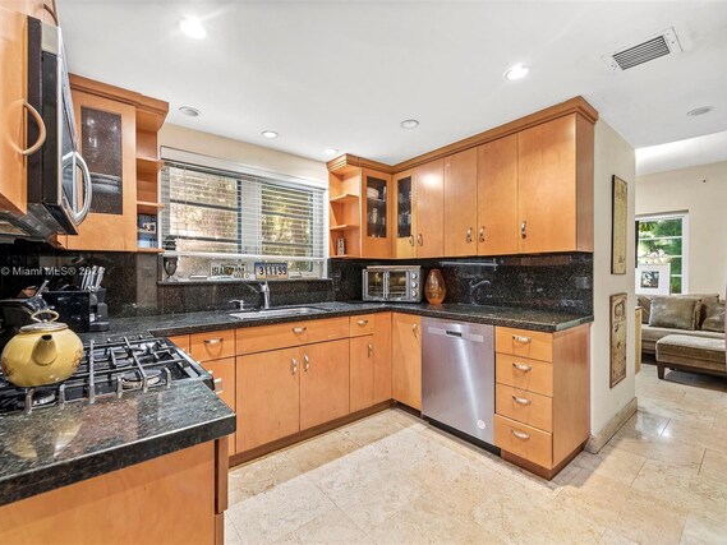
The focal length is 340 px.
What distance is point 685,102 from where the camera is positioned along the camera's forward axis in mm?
2232

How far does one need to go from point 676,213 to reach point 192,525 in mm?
6445

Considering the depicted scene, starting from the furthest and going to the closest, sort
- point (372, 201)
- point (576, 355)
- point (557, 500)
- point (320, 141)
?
point (372, 201) → point (320, 141) → point (576, 355) → point (557, 500)

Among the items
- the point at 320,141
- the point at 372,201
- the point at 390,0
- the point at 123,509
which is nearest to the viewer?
the point at 123,509

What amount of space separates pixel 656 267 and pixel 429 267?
13.3ft

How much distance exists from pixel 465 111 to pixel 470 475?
234 cm

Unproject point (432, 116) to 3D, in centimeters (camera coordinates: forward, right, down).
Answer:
(241, 48, -109)

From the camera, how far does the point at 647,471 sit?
2.16 m

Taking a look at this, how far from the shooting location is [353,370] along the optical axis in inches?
107

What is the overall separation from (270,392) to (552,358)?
176 cm

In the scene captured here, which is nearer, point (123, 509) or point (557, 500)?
point (123, 509)

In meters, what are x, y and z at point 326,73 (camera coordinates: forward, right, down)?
(1.84, -0.21, -1.09)

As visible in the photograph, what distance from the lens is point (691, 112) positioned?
7.83ft

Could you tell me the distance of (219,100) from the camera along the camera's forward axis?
2.10m

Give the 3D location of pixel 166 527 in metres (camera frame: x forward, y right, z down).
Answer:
(0.69, -0.41, 0.53)

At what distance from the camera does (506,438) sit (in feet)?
7.34

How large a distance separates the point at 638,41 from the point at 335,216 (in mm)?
2445

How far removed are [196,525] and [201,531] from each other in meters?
0.02

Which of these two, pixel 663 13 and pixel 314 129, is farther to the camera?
pixel 314 129

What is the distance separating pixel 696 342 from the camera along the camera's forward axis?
3770mm

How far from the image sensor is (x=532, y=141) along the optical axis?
2.43 metres

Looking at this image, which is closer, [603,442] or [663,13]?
[663,13]

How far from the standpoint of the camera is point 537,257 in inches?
109
